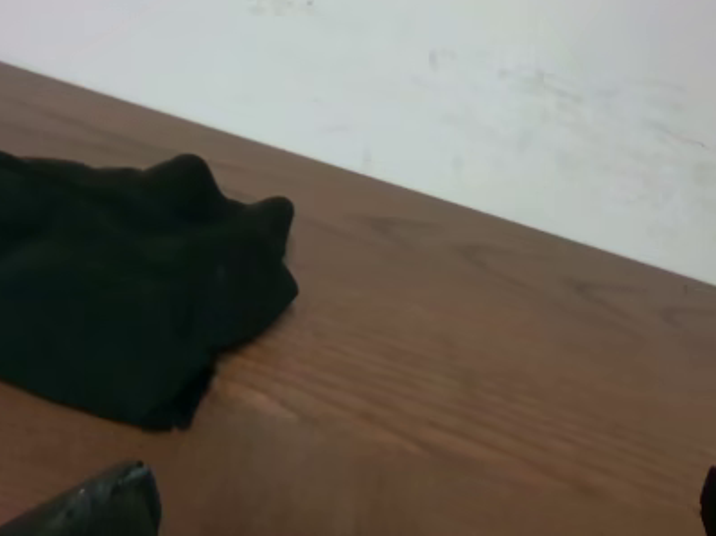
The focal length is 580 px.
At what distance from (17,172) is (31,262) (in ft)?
0.275

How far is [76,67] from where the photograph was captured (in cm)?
61.0

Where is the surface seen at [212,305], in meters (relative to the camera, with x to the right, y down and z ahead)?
(-0.079, 0.021, 0.334)

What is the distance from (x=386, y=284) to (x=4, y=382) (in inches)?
9.72

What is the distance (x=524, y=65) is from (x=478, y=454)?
374mm

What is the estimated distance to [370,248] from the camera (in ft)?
1.606

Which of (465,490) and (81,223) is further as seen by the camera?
(81,223)

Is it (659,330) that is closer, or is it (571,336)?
(571,336)

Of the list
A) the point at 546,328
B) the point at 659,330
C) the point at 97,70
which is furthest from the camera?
the point at 97,70

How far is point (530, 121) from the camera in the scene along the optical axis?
557 mm

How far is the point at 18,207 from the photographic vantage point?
359mm

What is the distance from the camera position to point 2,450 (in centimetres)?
26.9

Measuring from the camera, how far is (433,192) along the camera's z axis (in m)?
0.611

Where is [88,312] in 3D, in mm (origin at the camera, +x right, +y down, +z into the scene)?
(-133, 23, 309)

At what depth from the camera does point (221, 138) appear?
60.0 cm

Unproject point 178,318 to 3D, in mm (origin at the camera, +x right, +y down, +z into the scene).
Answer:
(-91, 26, 315)

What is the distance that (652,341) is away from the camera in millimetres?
471

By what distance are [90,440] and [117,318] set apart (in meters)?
0.060

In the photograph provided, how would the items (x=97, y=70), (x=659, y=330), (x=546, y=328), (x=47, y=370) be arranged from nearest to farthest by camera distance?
1. (x=47, y=370)
2. (x=546, y=328)
3. (x=659, y=330)
4. (x=97, y=70)

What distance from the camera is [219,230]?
14.87 inches

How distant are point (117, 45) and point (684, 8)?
525 millimetres

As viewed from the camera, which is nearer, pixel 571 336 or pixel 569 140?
pixel 571 336

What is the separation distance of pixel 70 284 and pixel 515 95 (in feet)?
1.359
